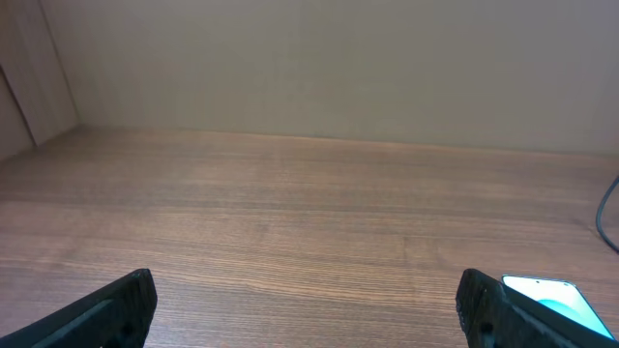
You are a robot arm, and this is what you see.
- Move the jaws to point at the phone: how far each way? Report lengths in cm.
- Roughly 23.8 cm to the right and 16.2 cm down.
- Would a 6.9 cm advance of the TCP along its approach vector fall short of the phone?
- yep
